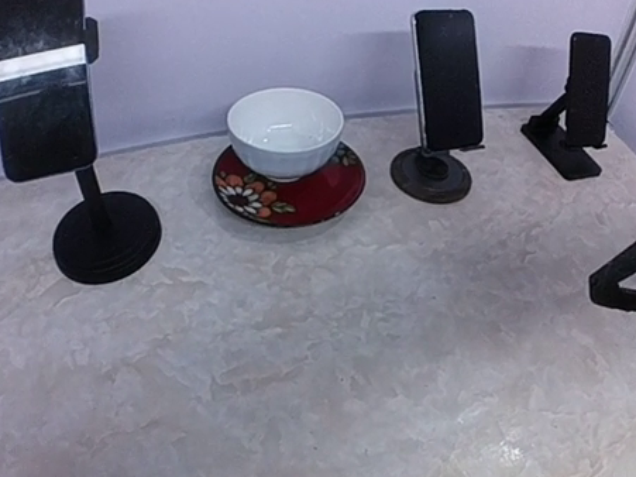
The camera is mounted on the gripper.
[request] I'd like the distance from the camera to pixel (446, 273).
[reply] It's roughly 46.0 cm from the lens.
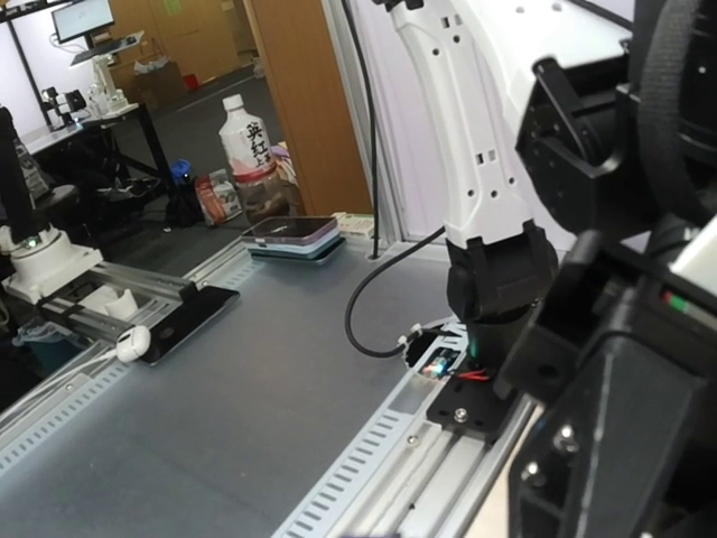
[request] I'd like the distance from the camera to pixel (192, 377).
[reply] It's roughly 63.9 cm from the lens.
